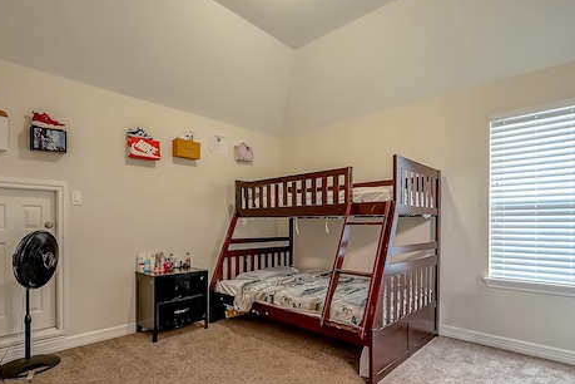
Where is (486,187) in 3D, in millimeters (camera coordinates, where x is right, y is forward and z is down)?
(1835, 3245, -33)

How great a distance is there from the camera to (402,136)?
3.77 meters

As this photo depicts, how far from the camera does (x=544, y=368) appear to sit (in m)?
2.67

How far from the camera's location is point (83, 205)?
2937 millimetres

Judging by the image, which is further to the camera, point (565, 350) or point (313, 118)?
point (313, 118)

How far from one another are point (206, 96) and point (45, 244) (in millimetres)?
2204

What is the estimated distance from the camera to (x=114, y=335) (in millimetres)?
3054

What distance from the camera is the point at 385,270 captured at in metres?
2.50

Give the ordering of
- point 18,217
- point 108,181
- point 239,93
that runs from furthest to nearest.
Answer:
1. point 239,93
2. point 108,181
3. point 18,217

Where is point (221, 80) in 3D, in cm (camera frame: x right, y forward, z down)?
(-76, 371, -123)

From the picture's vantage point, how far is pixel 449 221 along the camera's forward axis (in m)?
3.42

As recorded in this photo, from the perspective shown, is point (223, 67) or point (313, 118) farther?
point (313, 118)

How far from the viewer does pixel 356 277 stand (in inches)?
149

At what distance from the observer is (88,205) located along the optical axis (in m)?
2.97

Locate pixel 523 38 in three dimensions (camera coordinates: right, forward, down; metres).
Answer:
(1.92, 2.93, -1.25)

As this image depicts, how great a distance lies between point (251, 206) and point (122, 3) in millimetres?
2298

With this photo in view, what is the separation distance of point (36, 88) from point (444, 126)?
378 centimetres

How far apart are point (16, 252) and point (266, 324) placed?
7.91 ft

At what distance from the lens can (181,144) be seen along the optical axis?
3.57m

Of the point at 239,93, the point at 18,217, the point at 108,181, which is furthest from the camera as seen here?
the point at 239,93

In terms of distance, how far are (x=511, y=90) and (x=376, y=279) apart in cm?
215

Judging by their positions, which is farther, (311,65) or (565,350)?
(311,65)

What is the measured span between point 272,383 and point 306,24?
127 inches
